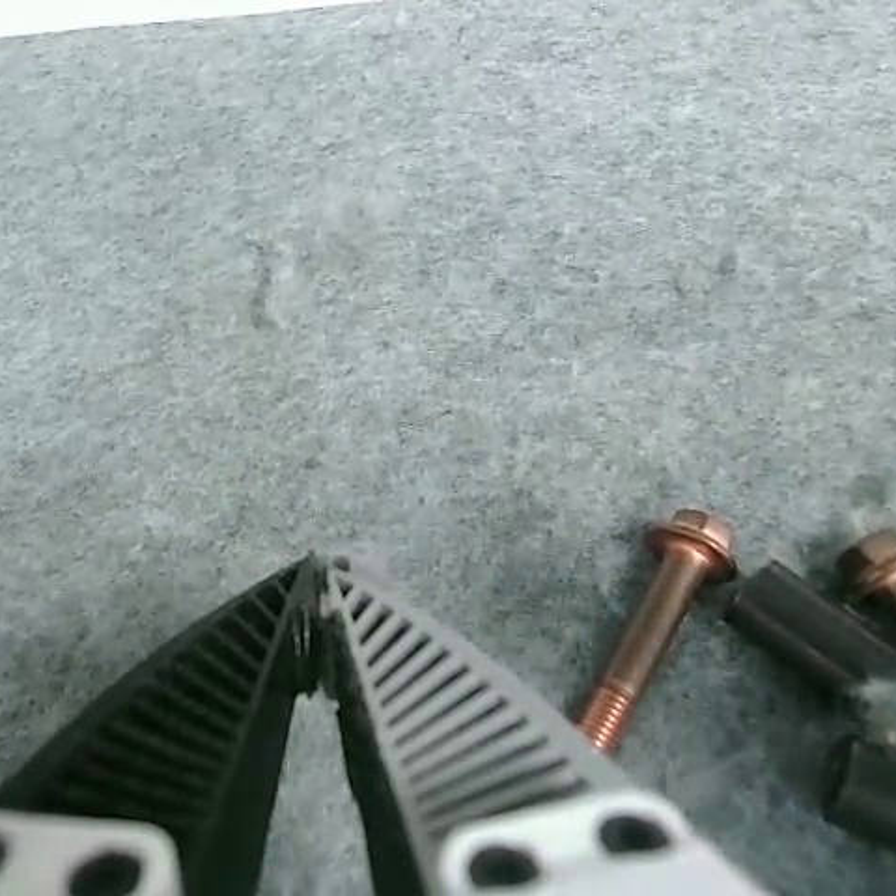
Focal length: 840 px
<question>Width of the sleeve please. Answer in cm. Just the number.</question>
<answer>1.5</answer>
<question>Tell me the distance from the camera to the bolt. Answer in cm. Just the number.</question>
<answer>18.1</answer>
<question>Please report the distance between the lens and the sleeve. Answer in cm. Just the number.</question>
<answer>17.1</answer>
